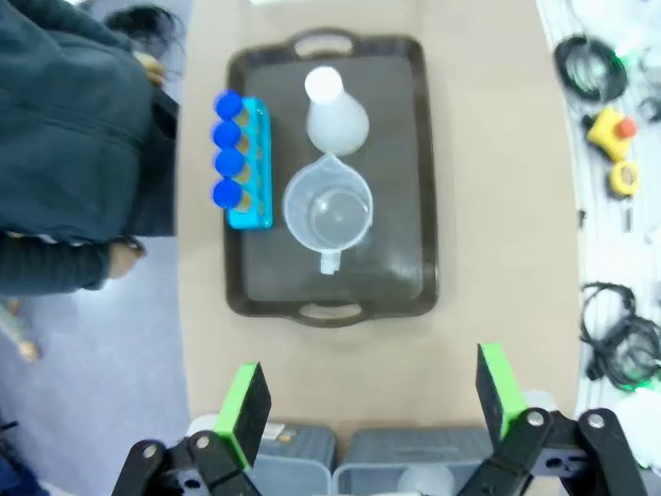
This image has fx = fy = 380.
The camera is separated from the blue rack at (x=253, y=166) by 0.483 m.
The depth of the spot at (x=146, y=195) is 0.632 m.
The segment joining the blue rack at (x=253, y=166) and the spot at (x=272, y=389) has a length of 0.315 m.
Seen from the camera, of the spot at (x=186, y=409) and the spot at (x=522, y=426) the further one is the spot at (x=186, y=409).
In this image, the depth of the spot at (x=431, y=154) is roughly 0.478 m.
In this photo, of the spot at (x=272, y=389) and the spot at (x=153, y=364), the one closer to the camera is the spot at (x=272, y=389).
Along the camera's viewing axis, the spot at (x=96, y=401) is 1.580 m out.
